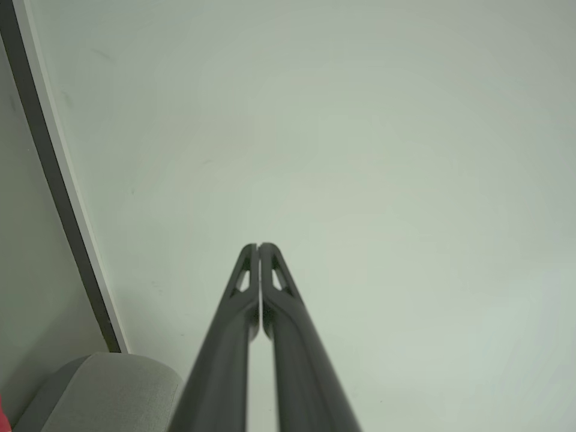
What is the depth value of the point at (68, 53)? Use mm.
509 millimetres.
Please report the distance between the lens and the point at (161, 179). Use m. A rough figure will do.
0.64 metres.
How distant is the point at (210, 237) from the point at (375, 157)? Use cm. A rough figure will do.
42 centimetres.
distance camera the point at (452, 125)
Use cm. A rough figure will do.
64 centimetres.
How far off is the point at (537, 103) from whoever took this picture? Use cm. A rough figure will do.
63 centimetres.
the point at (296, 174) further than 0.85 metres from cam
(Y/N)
N.
